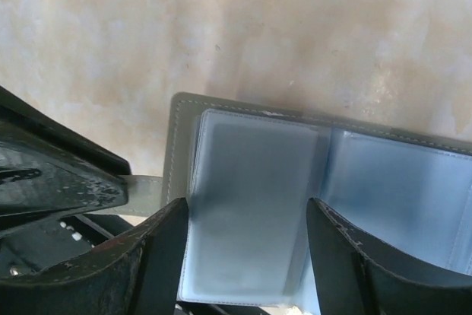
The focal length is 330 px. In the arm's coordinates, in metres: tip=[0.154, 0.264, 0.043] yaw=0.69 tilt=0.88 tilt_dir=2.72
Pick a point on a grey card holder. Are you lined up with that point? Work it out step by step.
Grey card holder: at (440, 194)
Spot straight below the gripper: (247, 204)
Offset right in the picture ≈ 0.076 m
Offset up in the picture ≈ 0.009 m
Picture right, in the arm's axes = (cos(yaw), sin(yaw)) = (cos(0.69), sin(0.69)) = (0.771, 0.637)
Picture up, in the arm's axes = (-sin(yaw), cos(yaw)) = (-0.637, 0.771)
Move = offset right * picture right + offset up * picture up = 0.076 * (0.771, 0.637) + 0.009 * (-0.637, 0.771) = (0.053, 0.055) m
Goal = tip + move = (0.154, 0.264) + (0.053, 0.055) = (0.207, 0.319) m
Distance to move = sqrt(0.053^2 + 0.055^2) = 0.076 m
Lined up (within 0.02 m)? 0.076 >= 0.02, so no
